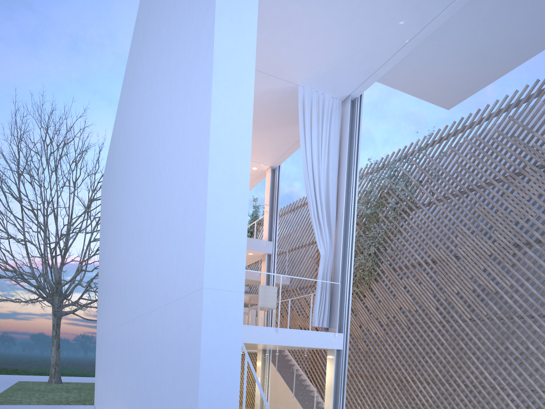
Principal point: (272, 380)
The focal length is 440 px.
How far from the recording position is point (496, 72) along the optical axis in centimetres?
421

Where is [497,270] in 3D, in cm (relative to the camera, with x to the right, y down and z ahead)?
(250, -122, 486)

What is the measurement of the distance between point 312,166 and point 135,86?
1854 millimetres

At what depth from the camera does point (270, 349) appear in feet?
19.6

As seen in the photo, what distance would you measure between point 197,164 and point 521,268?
395 centimetres

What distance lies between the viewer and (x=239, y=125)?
192cm

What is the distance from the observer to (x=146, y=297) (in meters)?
3.29

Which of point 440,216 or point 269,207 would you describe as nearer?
point 440,216

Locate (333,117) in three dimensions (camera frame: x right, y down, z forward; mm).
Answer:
(618, -2639, 4401)

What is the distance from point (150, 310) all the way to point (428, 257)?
4037mm

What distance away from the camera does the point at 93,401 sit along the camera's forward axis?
9.46m

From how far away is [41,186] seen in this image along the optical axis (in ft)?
47.8

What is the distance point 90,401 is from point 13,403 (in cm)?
149

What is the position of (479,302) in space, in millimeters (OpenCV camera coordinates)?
(2383, -901, 5033)

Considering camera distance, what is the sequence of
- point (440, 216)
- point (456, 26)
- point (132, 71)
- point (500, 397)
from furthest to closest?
point (500, 397), point (440, 216), point (132, 71), point (456, 26)

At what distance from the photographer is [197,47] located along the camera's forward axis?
2097 mm

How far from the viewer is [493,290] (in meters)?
4.90

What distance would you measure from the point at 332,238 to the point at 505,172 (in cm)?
220

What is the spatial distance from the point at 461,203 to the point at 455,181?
0.29 meters

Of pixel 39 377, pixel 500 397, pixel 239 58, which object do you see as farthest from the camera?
pixel 39 377

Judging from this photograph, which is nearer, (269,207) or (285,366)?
(269,207)

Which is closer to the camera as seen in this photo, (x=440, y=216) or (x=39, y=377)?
(x=440, y=216)

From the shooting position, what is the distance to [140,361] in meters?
3.44
